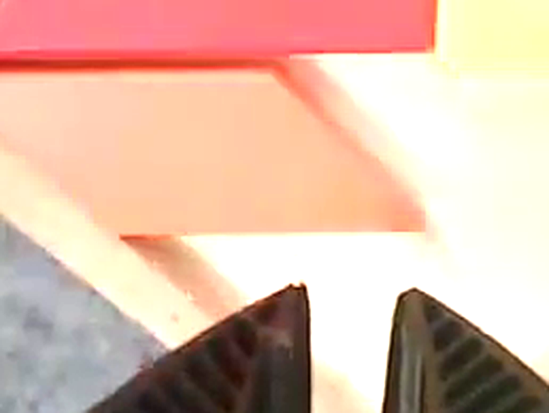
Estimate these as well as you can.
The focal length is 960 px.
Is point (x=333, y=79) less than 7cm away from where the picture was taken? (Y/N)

N

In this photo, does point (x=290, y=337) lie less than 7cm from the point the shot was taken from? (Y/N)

N

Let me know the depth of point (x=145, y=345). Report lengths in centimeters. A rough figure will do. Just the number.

17

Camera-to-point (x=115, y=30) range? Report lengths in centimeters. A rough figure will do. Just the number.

14

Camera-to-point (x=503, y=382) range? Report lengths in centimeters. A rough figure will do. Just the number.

10

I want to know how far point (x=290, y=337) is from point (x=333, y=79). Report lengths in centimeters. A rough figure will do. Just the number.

5

